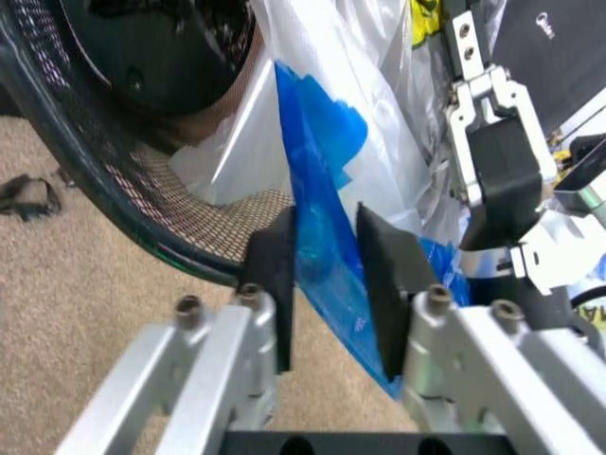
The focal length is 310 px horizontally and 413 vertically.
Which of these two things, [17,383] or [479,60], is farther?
[17,383]

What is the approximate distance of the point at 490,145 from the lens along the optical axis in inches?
6.22

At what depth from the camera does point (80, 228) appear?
41.6 centimetres

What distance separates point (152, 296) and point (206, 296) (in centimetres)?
7.6

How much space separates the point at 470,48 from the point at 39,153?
52.8 cm

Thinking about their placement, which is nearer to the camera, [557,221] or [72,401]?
[557,221]

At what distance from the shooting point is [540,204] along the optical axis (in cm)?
15.4

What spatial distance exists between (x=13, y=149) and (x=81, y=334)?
21.6cm

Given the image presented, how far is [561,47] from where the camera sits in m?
0.518

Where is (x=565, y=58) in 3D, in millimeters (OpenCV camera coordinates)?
(448, -219, 518)

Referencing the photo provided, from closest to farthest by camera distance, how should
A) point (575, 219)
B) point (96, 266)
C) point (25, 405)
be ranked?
point (575, 219) < point (25, 405) < point (96, 266)

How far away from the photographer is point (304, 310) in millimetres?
594

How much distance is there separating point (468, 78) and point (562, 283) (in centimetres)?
9.5

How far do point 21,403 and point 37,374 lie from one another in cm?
2.3

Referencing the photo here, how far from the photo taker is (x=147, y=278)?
443 mm

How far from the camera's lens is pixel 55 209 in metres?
0.407

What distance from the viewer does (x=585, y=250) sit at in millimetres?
152

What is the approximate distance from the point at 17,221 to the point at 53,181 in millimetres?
60

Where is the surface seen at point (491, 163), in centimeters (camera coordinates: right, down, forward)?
(9.6, -2.5, 15.4)

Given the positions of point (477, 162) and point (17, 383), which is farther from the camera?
point (17, 383)

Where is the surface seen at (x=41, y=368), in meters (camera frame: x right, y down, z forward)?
(-0.294, 0.116, 0.341)

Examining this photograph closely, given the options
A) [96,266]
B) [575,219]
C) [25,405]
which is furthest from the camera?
[96,266]

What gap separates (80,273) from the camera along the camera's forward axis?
15.61 inches
